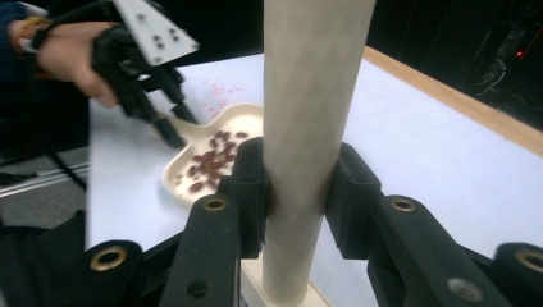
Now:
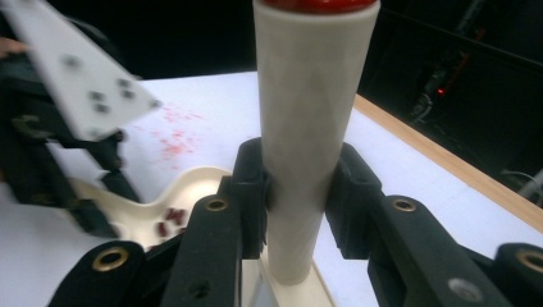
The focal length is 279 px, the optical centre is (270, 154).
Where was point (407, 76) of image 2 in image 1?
[473, 40]
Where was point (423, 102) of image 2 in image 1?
[495, 69]
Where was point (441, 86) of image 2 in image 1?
[519, 48]
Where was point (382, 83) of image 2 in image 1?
[442, 52]
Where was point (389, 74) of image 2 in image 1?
[451, 41]
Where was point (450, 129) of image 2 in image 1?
[531, 97]
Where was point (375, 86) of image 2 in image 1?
[434, 55]
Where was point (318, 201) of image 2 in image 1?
on the gripper
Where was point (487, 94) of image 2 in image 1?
out of view
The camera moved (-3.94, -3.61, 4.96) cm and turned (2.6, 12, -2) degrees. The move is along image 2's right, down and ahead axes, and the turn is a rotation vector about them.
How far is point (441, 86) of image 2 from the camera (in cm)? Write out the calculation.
In image 1: (519, 48)
Lens distortion: small
Corrected for the turn = (519, 48) rotated by (-2.6, -12, 2) degrees = (430, 82)
Parallax in x = 430 - 441 = -11 px
Pixels from centre = 430 - 270 = 160 px
Depth = (focal length * move right - pixels from centre * move ahead) / parallax = (279 * (-3.94) - 160 * 4.96) / (-11) = (-1099.26 - 793.6) / (-11) = -1892.86 / (-11) = 172.1 cm
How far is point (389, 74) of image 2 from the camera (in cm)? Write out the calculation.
In image 1: (451, 41)
Lens distortion: small
Corrected for the turn = (451, 41) rotated by (-2.6, -12, 2) degrees = (378, 71)
Parallax in x = 378 - 389 = -11 px
Pixels from centre = 378 - 270 = 108 px
Depth = (focal length * move right - pixels from centre * move ahead) / parallax = (279 * (-3.94) - 108 * 4.96) / (-11) = (-1099.26 - 535.68) / (-11) = -1634.94 / (-11) = 148.6 cm
